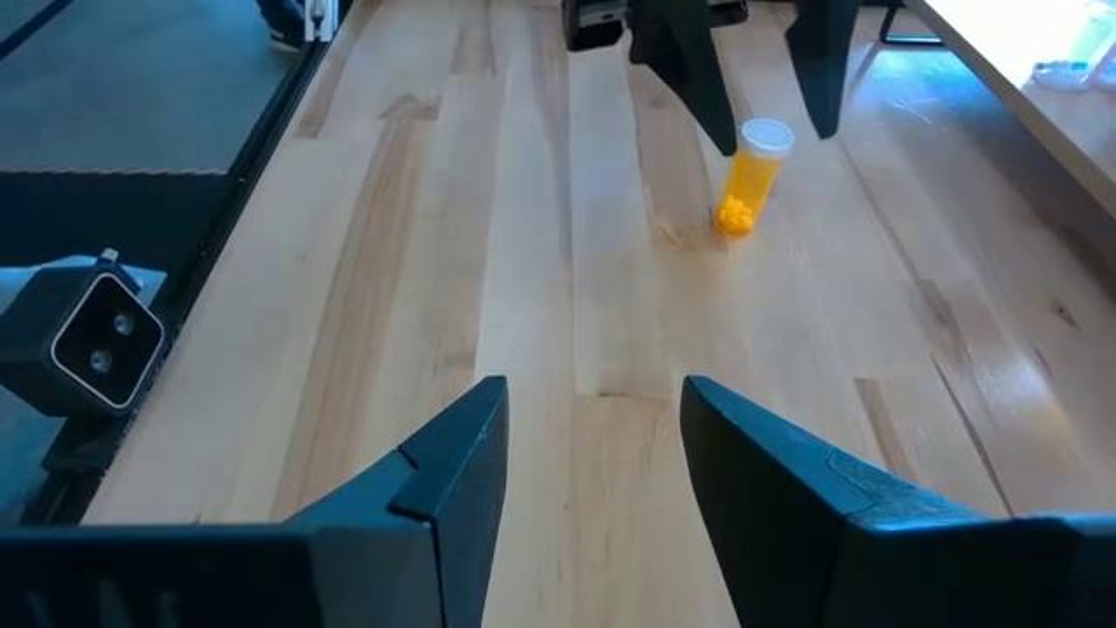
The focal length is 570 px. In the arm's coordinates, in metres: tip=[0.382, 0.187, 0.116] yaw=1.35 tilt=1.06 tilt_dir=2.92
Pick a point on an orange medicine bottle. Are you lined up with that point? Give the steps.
Orange medicine bottle: at (764, 133)
Spot straight below the gripper: (586, 590)
Error right in the image ~ 0.092 m
Error up in the image ~ 0.194 m
Image right, in the arm's axes = (cos(yaw), sin(yaw)) = (cos(1.35), sin(1.35)) = (0.219, 0.976)
Image up, in the arm's axes = (-sin(yaw), cos(yaw)) = (-0.976, 0.219)
Move = error right * image right + error up * image up = 0.092 * (0.219, 0.976) + 0.194 * (-0.976, 0.219) = (-0.169, 0.132) m
Goal = tip + move = (0.382, 0.187) + (-0.169, 0.132) = (0.213, 0.319) m
Distance to move = sqrt((-0.169)**2 + 0.132**2) = 0.214 m
Lined up (within 0.02 m)? 0.214 >= 0.02, so no
